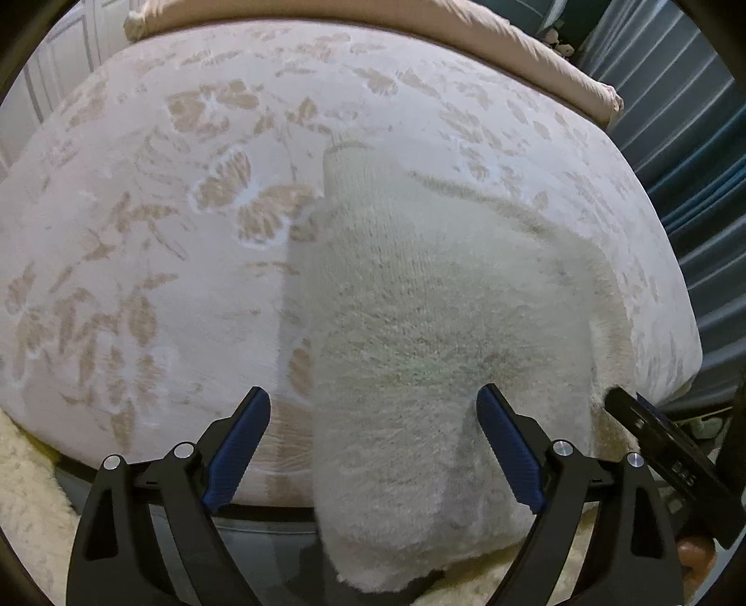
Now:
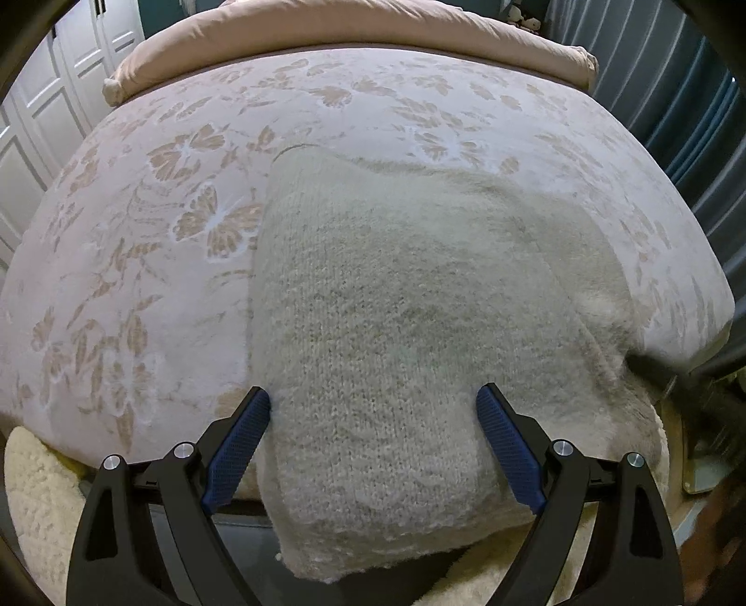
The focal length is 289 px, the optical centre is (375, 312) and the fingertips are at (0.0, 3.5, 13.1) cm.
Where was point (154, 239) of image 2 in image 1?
[168, 202]
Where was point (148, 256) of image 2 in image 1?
[159, 221]
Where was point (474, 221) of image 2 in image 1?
[527, 261]
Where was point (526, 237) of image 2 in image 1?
[565, 281]
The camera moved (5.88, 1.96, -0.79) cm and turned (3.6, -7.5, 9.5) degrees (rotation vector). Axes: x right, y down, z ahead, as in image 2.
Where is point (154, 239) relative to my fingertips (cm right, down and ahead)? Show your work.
In image 1: (168, 202)
Lens distortion: too large to triangulate
Depth ≈ 21.1 cm
Right of the camera ≈ -21.4 cm
Down from the camera ≈ -7.0 cm
Offset = (right, down, depth) - fingertips = (-21.4, -7.0, 21.1) - (0.0, 3.5, 13.1) = (-21.4, -10.5, 8.0) cm
If I closed now, would that point be between the fingertips? no
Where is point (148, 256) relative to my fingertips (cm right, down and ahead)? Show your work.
In image 1: (159, 221)
Lens distortion: too large to triangulate
Depth ≈ 20.2 cm
Right of the camera ≈ -21.2 cm
Down from the camera ≈ -5.2 cm
Offset = (right, down, depth) - fingertips = (-21.2, -5.2, 20.2) - (0.0, 3.5, 13.1) = (-21.2, -8.7, 7.1) cm
If I closed now, would that point be between the fingertips? no
